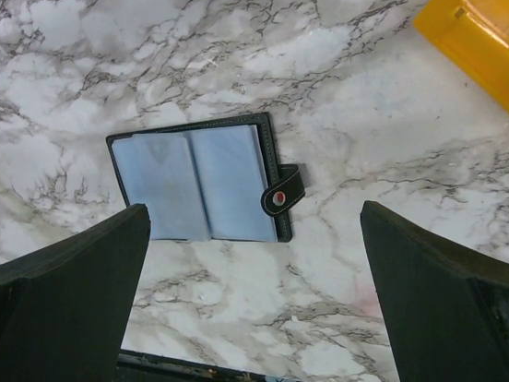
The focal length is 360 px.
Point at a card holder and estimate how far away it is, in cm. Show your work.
Position in the image: (209, 179)
Opposite edges: (199, 123), (215, 238)
Size in pixels = sqrt((215 - 199)**2 + (238 - 123)**2) = 116 px
Physical size ~ 9.7 cm
Depth = focal length * physical size / size in pixels = 360 * 9.7 / 116 = 30.1 cm
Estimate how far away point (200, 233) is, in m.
0.310
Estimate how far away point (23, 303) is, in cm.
7.2
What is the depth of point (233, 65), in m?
0.261
